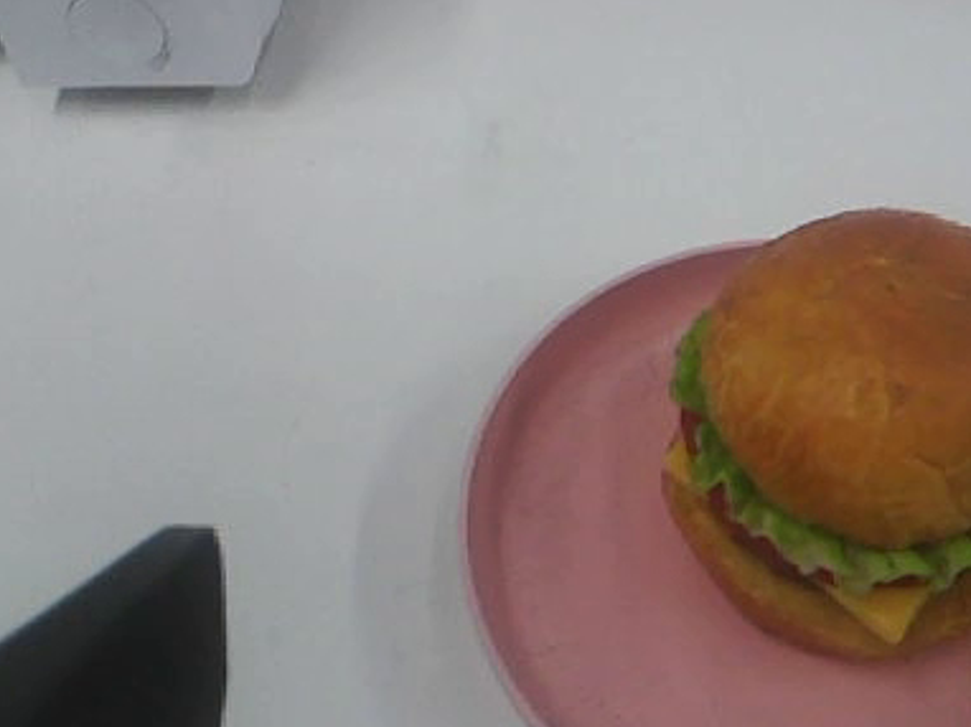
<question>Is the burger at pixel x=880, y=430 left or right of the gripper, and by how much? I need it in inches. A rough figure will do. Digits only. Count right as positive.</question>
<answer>3</answer>
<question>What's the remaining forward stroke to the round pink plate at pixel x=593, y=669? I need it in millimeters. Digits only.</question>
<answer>194</answer>
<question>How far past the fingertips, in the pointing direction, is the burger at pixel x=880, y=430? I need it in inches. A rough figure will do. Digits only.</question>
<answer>7</answer>
